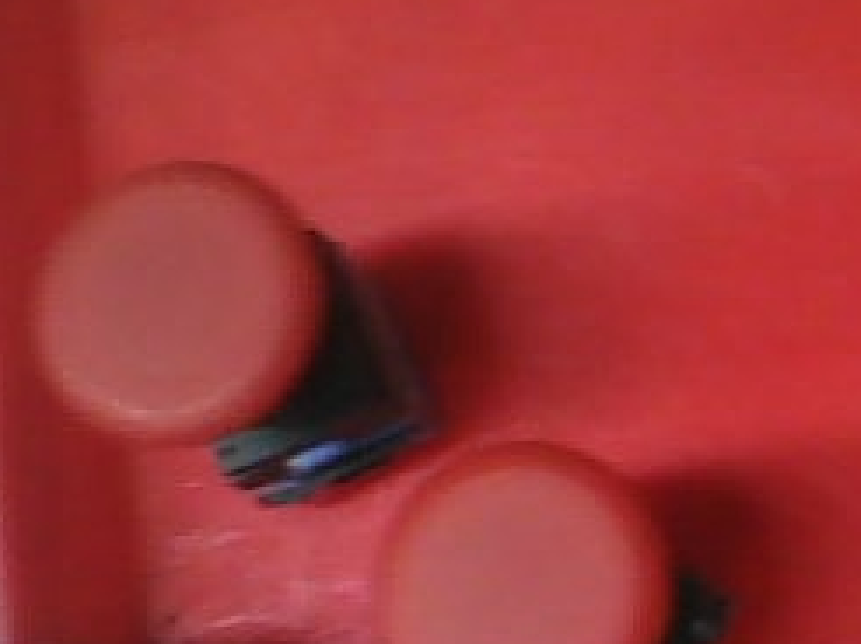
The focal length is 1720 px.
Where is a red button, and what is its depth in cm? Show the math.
Position in the image: (180, 309)
Edge pixels: (40, 302), (323, 302)
Size in pixels = 323 − 40 = 283 px
Physical size ≈ 3.9 cm
Distance from the camera = focal length × physical size ÷ size in pixels = 1720 × 3.9 ÷ 283 = 23.7 cm
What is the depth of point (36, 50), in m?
0.305
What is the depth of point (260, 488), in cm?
28.1
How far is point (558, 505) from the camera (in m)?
0.220
